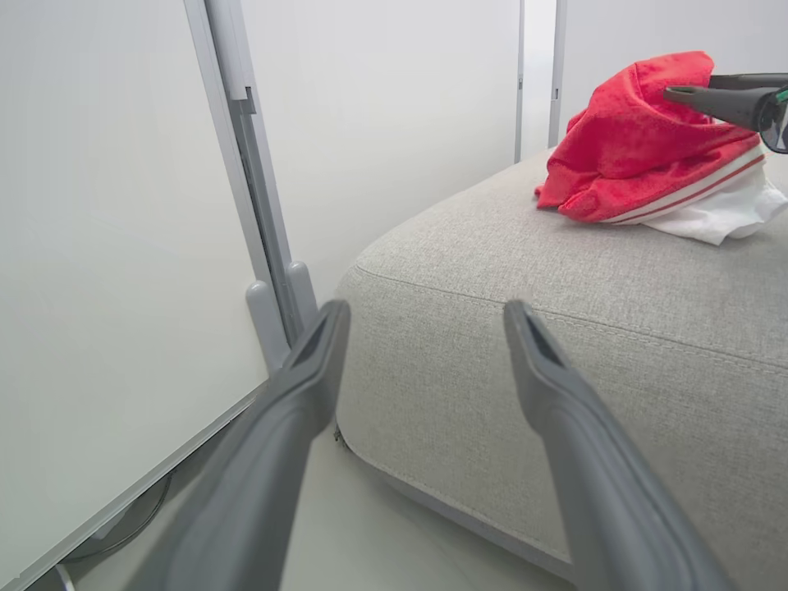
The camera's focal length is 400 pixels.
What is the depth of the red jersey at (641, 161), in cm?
33.6
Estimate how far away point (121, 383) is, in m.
0.454
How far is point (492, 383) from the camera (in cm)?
31.1
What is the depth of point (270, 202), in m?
0.602
